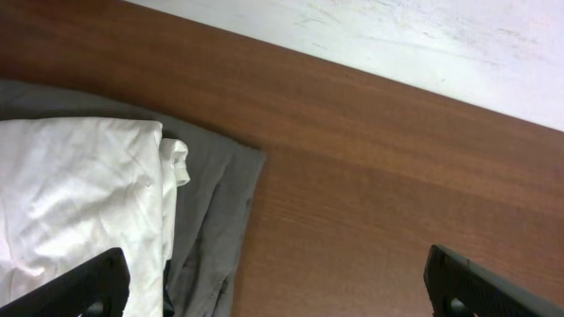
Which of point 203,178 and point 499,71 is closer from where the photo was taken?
point 203,178

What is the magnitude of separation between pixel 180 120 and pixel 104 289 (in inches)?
12.23

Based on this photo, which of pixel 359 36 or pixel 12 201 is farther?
pixel 359 36

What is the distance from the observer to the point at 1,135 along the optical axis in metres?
0.274

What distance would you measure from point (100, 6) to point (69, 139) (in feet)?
0.819

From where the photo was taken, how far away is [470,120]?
495 mm

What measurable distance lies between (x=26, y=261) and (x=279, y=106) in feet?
1.072

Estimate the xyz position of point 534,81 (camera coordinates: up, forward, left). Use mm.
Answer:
(107, 426, -351)

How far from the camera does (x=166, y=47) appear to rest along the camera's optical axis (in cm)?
43.2

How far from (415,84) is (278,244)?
0.328 meters

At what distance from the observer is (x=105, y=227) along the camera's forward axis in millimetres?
279

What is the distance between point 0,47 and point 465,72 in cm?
63.1

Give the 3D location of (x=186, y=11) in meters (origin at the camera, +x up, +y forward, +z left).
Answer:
(0.212, 0.437, 0.137)

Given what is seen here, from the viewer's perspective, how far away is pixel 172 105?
0.412m

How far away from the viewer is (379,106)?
1.545 feet

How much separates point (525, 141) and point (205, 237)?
0.526 meters

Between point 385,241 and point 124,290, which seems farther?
point 385,241

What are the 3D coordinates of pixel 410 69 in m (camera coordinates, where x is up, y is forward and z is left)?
(0.133, 0.456, -0.191)

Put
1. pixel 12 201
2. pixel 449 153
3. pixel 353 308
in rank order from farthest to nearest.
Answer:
pixel 449 153
pixel 353 308
pixel 12 201

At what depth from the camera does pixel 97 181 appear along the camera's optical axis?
11.41 inches

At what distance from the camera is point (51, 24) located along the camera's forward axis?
41.1cm

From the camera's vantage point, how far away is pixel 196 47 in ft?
1.446

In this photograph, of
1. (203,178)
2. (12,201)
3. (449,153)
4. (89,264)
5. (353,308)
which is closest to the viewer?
(89,264)
